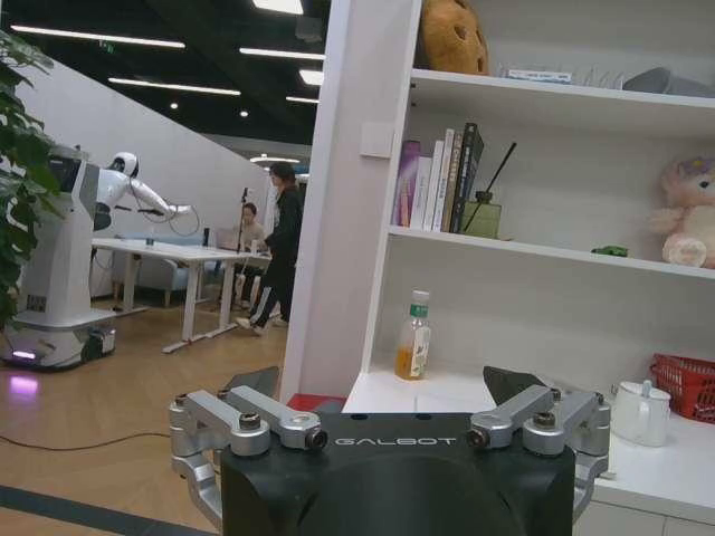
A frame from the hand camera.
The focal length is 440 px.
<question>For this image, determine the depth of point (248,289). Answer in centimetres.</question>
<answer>around 529.4 cm</answer>
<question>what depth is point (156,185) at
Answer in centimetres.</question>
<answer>around 483.8 cm</answer>
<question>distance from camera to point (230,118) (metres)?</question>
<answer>around 6.377 m</answer>
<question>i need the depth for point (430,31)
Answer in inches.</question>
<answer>around 37.4 in</answer>
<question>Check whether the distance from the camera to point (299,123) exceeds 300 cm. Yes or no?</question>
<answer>yes</answer>
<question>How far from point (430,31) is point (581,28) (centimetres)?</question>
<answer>around 45.2 cm</answer>
